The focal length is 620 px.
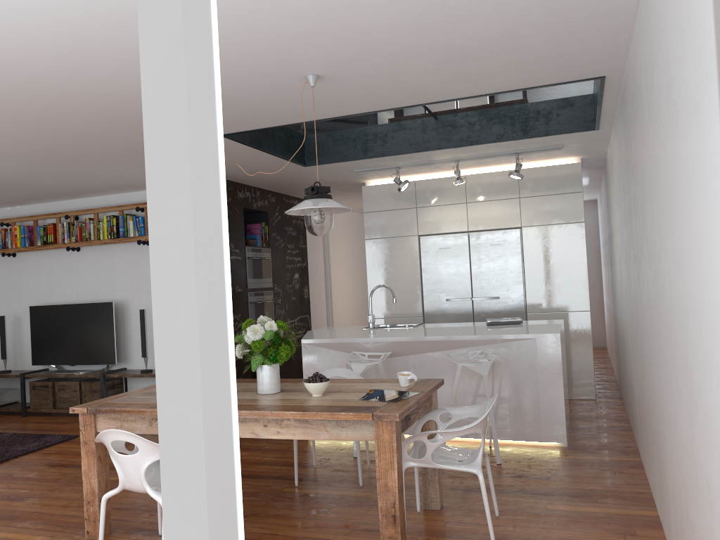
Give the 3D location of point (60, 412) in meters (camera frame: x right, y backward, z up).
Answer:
(-3.38, -7.03, -1.61)

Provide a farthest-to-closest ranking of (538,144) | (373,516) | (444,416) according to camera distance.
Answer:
(538,144) → (444,416) → (373,516)

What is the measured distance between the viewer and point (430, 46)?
3.15m

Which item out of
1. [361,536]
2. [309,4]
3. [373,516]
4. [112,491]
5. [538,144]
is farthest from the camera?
[538,144]

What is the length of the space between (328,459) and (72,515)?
1.78 m

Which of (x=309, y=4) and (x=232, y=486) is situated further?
(x=309, y=4)

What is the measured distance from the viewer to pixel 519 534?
3192 millimetres

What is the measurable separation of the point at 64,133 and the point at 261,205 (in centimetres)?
305

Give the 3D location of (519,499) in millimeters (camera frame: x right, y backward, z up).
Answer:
(946, -3689, -1358)

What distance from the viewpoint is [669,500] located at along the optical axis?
2.81 meters

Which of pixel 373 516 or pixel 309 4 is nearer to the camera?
pixel 309 4

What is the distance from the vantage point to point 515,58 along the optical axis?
3.39 m

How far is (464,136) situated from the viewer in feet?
18.4

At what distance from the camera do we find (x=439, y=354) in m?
5.03

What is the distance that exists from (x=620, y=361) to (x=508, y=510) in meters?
3.35

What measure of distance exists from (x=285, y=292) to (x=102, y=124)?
385 centimetres

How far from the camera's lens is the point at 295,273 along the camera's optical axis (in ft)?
26.6

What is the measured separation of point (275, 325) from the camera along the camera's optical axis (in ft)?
11.6

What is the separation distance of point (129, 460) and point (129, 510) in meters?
1.14

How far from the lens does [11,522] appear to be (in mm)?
3777

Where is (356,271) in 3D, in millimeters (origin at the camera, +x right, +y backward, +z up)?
(-64, -10289, -17)

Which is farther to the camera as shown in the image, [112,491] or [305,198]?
[305,198]

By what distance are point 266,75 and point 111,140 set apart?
1.85 meters
